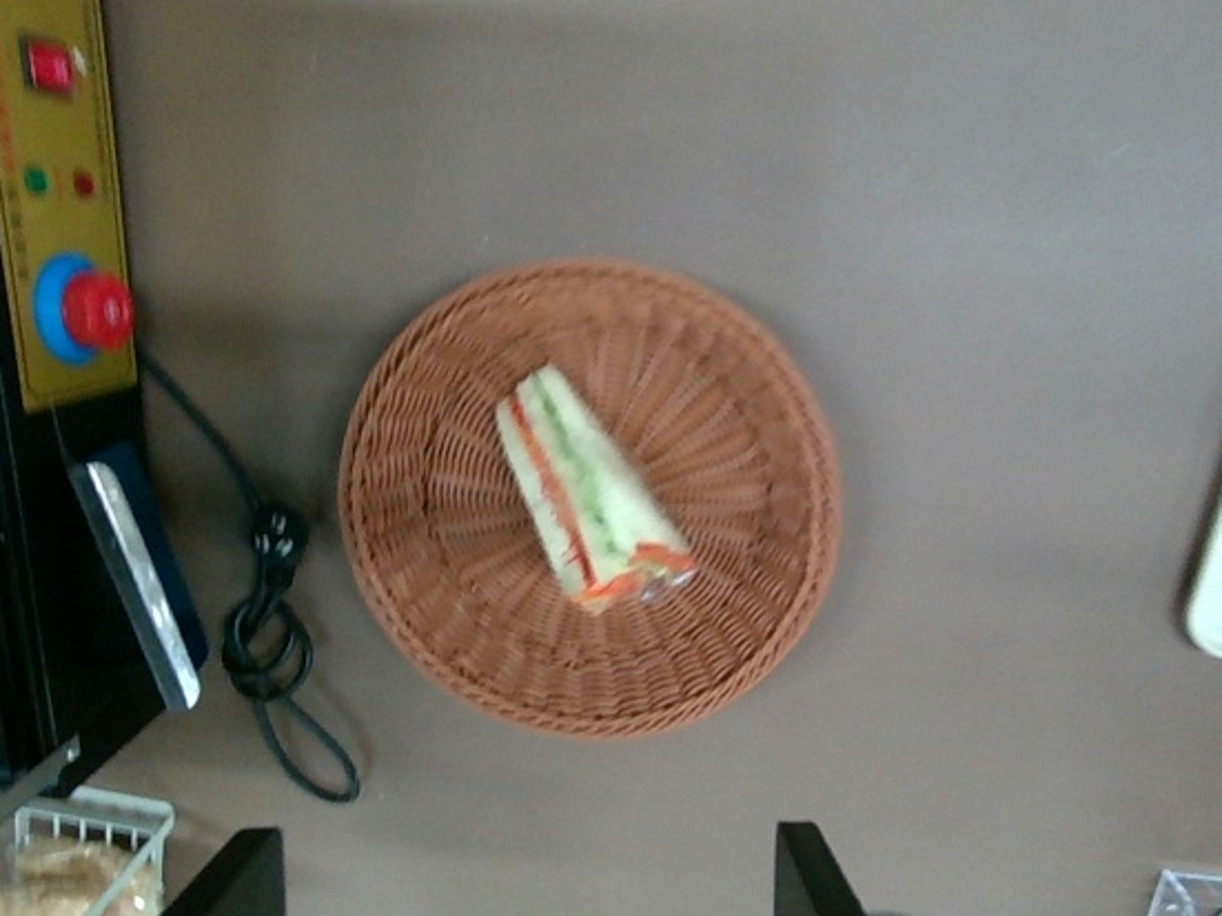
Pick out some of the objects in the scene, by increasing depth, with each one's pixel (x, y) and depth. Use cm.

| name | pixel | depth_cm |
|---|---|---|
| wrapped sandwich | [602, 533] | 44.7 |
| brown wicker basket | [728, 433] | 52.5 |
| black power cord | [267, 648] | 59.5 |

